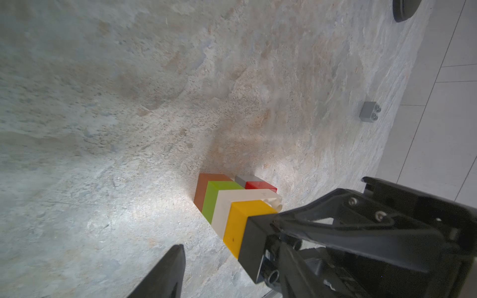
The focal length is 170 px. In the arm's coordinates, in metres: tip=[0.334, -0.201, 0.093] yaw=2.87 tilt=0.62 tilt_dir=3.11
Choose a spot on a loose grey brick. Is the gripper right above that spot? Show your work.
Loose grey brick: pixel (369, 111)
Going straight down, the gripper lands at: (184, 190)
Gap right in the picture ≈ 0.370 m
Gap up in the picture ≈ 0.050 m
Picture right, in the arm's axes = (cos(yaw), sin(yaw)) = (cos(2.87), sin(2.87)) = (-0.963, 0.268)
Picture up, in the arm's axes = (-sin(yaw), cos(yaw)) = (-0.268, -0.963)
Move = gap right × picture right + gap up × picture up = 0.370 × (-0.963, 0.268) + 0.050 × (-0.268, -0.963) = (-0.370, 0.051) m
New position = tip + move = (0.334, -0.201) + (-0.370, 0.051) = (-0.036, -0.150) m
Distance to move = √((-0.370)² + 0.051²) = 0.373 m
Lined up (within 0.02 m)? 0.373 ≥ 0.02, so no
